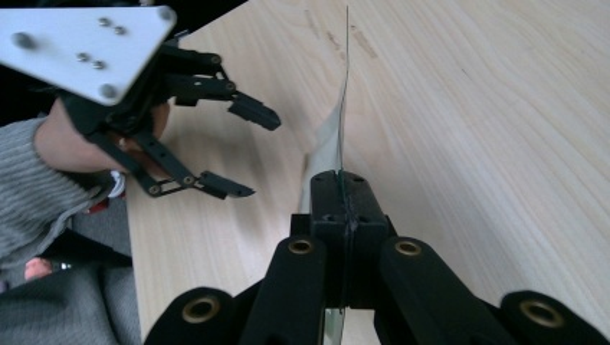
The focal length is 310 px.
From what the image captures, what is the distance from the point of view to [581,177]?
0.687ft

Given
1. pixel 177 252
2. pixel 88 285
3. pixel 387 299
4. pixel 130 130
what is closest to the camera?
pixel 387 299

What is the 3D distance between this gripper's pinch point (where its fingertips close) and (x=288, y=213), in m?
0.156

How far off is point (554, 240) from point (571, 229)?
13mm

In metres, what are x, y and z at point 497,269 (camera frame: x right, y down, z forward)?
(0.128, 0.065, 0.206)

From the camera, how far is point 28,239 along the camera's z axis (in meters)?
0.299

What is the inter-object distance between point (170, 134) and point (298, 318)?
0.328 m

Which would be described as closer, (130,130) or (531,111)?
(130,130)

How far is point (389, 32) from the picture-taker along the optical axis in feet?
0.977

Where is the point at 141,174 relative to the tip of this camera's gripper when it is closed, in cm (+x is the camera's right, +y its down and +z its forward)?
(-11.5, -0.5, 9.1)

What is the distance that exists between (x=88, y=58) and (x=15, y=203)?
19.9 cm

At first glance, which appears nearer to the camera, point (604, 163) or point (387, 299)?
point (387, 299)

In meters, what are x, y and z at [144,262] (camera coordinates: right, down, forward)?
(-0.149, 0.084, 0.291)

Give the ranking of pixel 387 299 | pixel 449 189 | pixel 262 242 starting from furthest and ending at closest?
1. pixel 262 242
2. pixel 449 189
3. pixel 387 299

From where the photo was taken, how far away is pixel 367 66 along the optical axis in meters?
0.292

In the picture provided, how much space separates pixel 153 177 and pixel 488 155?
0.809ft

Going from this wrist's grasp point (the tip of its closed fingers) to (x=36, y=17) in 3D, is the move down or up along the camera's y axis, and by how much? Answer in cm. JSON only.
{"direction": "up", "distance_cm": 7.9}

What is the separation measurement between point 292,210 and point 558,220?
0.616ft

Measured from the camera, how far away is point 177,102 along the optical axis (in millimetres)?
237

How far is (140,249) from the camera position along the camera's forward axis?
0.297 m

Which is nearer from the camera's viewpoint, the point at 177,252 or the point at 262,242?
the point at 262,242

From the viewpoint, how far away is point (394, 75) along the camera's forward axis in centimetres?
27.9

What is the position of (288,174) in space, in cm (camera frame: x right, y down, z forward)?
(-1.4, 0.2, 27.8)

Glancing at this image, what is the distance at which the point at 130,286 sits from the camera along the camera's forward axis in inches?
15.74

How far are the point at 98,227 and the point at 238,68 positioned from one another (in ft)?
3.639

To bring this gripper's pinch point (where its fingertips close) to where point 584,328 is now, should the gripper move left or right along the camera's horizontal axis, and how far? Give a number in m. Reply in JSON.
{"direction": "right", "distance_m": 0.036}

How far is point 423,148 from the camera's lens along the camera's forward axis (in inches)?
9.78
